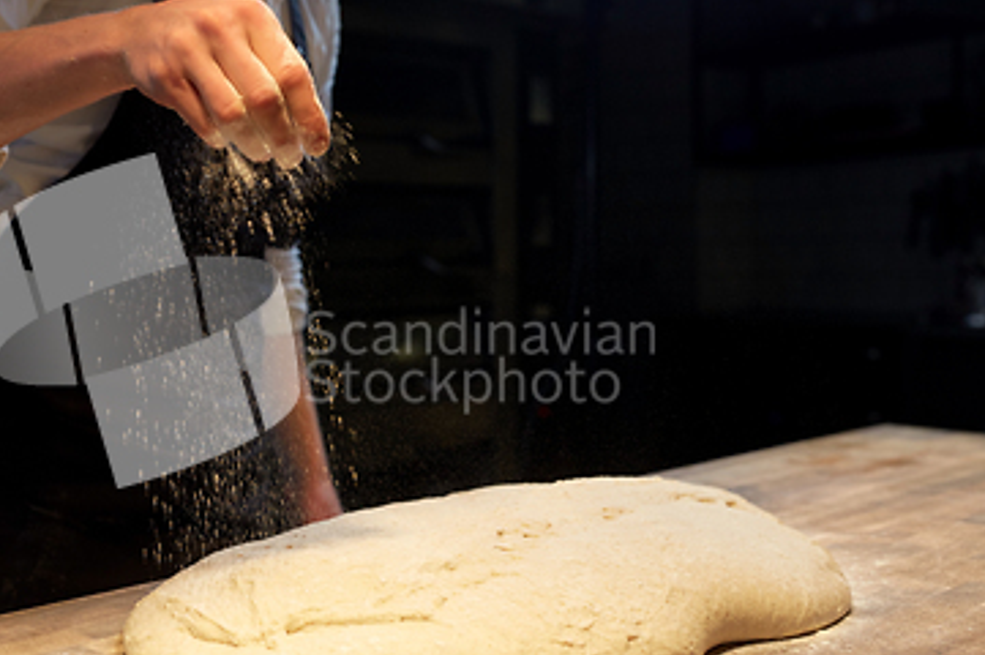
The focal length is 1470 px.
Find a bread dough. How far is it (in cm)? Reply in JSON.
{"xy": [484, 599], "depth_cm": 108.6}
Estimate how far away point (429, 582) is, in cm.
110.4
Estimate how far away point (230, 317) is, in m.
1.517
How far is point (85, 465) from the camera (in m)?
1.432
